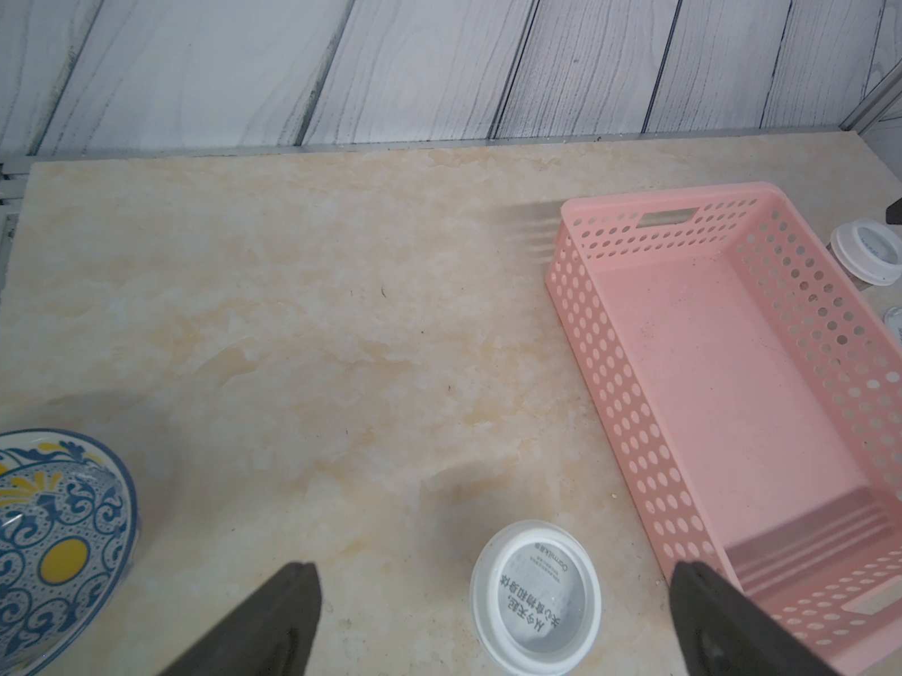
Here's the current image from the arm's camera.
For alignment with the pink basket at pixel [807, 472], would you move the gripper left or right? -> Right
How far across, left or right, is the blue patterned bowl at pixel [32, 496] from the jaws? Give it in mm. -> 265 millimeters to the left
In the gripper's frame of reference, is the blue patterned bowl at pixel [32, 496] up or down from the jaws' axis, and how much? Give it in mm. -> 82 millimeters down
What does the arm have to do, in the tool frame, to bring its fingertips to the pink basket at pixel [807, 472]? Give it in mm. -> 289 millimeters to the right / 152 millimeters down / 194 millimeters forward
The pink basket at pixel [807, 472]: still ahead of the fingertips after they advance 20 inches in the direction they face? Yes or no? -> No
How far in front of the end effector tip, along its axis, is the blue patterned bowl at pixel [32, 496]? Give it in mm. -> 102 millimeters
